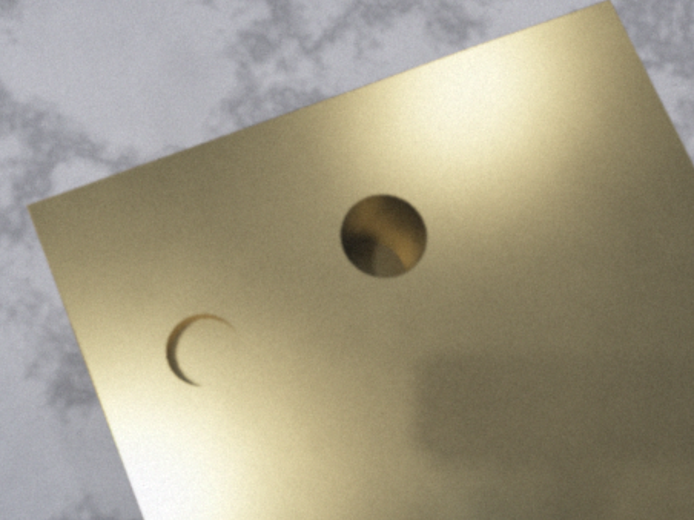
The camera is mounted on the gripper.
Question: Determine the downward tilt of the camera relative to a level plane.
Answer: ~74°

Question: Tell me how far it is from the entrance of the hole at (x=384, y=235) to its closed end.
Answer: ~5 centimetres

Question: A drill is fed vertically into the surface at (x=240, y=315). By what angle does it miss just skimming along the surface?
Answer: ~90°

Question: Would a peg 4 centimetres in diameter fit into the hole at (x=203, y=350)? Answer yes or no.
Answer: No

